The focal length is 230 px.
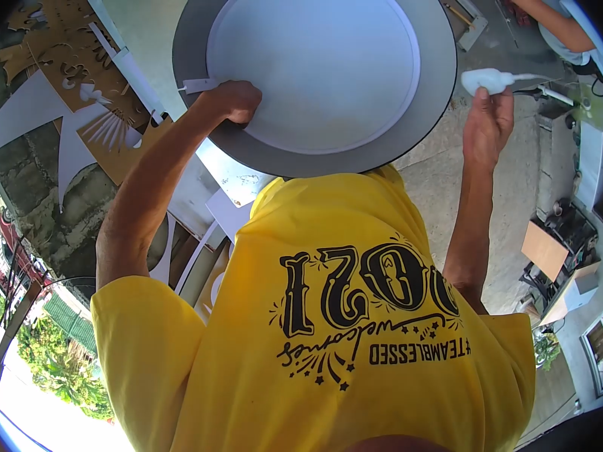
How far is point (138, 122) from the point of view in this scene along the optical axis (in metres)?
0.982

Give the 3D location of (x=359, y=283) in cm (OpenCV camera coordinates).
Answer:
(5.4, 5.3, 20.8)

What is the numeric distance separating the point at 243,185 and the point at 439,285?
18.48 inches

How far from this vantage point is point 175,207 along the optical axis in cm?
112.9

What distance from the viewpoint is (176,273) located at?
0.993 meters

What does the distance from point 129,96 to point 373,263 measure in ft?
5.101

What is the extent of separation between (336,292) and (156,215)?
21.9cm

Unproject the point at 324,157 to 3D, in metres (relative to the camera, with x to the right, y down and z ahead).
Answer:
(0.046, -0.139, 0.456)

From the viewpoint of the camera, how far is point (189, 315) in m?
0.191

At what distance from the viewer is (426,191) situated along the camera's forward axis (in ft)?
4.487

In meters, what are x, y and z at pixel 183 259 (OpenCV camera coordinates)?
(-0.592, 0.168, 1.044)

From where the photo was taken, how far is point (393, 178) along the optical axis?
0.395 meters

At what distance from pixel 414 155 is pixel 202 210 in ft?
4.144

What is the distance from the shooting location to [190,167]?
44.59 inches

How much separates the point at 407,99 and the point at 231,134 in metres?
0.372

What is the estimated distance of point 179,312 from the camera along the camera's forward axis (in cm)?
18.7

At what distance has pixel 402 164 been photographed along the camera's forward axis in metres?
1.276
